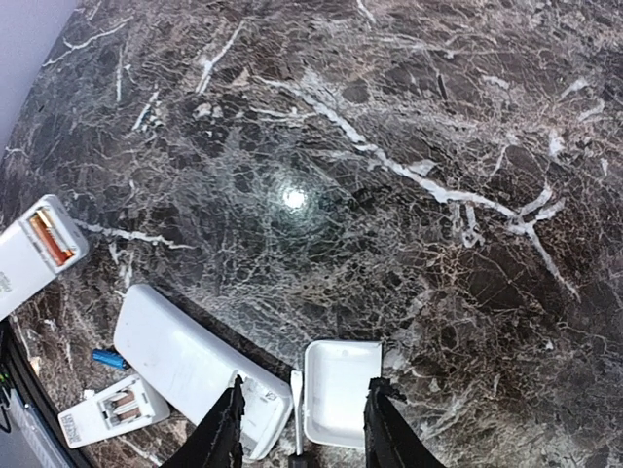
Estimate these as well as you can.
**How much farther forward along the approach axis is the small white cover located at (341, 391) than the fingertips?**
4.3 centimeters.

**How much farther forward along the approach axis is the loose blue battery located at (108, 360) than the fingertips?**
8.8 centimeters.

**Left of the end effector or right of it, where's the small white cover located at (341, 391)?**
Right.

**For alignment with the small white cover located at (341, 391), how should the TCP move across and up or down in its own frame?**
Right: 1.9 centimeters, then down: 5.0 centimeters.

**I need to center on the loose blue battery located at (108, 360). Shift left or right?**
Left.

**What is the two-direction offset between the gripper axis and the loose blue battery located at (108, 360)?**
Left: 14.8 centimeters, then down: 9.1 centimeters.

